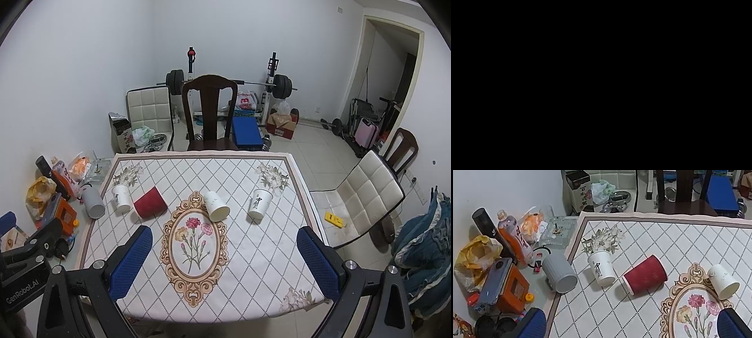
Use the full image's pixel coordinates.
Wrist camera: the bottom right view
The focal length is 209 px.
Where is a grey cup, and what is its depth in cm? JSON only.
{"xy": [560, 272], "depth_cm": 55.1}
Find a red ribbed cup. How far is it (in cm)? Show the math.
Location: (645, 279)
Opposite edges: (626, 290), (662, 266)
Apparent span = √((662 − 626)² + (290 − 266)²) = 43 px
True span ≈ 11.4 cm
Depth = focal length × true span / apparent span = 209 × 11.4 / 43 = 55.4 cm
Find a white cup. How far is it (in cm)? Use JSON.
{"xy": [724, 282], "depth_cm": 51.2}
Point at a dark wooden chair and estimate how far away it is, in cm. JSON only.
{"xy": [684, 171], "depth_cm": 122.7}
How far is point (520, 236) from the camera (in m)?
0.60
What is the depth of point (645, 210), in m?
1.93
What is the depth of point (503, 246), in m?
0.59
